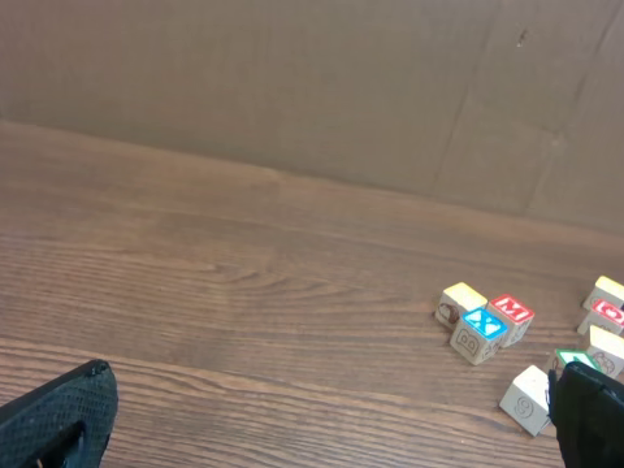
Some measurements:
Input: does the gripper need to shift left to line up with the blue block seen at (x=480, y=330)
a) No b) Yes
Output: a
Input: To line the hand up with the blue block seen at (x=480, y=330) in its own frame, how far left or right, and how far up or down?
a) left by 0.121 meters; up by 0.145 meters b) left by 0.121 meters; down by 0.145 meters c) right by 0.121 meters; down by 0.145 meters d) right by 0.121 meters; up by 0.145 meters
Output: c
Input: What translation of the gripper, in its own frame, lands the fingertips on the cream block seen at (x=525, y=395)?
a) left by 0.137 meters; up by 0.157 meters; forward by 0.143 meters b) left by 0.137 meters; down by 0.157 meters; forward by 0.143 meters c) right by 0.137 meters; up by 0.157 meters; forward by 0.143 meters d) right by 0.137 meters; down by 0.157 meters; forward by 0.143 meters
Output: d
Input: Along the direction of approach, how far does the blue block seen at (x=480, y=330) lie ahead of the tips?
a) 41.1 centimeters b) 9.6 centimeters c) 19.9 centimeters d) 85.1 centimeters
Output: c
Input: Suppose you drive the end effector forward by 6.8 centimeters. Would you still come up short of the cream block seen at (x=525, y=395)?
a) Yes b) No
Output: a
